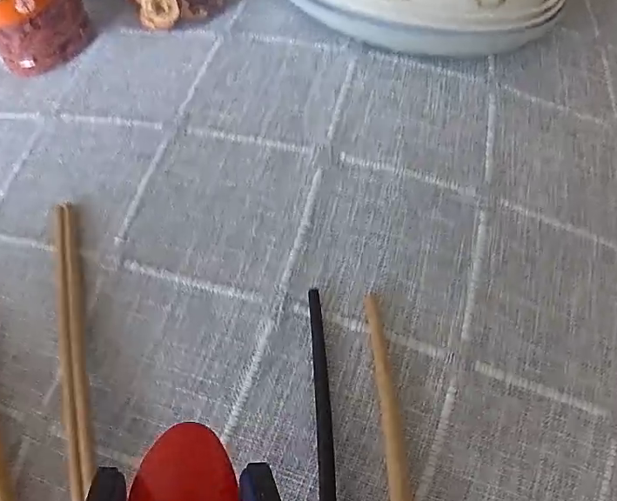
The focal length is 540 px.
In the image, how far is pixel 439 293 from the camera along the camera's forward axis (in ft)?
0.648

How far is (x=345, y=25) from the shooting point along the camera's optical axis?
0.824ft

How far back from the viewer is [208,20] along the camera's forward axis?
0.279 meters

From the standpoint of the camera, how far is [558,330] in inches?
7.50

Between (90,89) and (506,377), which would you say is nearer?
(506,377)

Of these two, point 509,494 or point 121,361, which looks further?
point 121,361

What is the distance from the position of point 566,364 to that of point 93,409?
0.582ft

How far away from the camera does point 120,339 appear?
18.8cm

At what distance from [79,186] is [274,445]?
142mm

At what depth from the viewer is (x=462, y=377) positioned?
0.182 metres

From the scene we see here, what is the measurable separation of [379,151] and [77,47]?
178mm

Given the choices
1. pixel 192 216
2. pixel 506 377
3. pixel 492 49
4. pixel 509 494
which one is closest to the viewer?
pixel 509 494

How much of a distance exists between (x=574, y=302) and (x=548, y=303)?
1.3 centimetres

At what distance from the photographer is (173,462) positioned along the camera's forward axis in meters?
0.108

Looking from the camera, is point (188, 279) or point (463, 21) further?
point (463, 21)

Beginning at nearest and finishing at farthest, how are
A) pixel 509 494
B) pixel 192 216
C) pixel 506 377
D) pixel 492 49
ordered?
pixel 509 494 → pixel 506 377 → pixel 192 216 → pixel 492 49

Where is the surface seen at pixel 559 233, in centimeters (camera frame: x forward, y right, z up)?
(21.1, 10.7, 1.1)

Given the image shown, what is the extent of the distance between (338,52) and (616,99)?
6.02 inches

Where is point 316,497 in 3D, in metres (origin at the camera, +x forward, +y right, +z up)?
(0.162, 0.005, -0.080)

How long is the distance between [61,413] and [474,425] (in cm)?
14.9

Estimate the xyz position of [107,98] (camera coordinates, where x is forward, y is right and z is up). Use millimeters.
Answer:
(251, -97, 80)

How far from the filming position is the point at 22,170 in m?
0.230

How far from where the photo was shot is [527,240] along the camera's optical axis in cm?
20.9
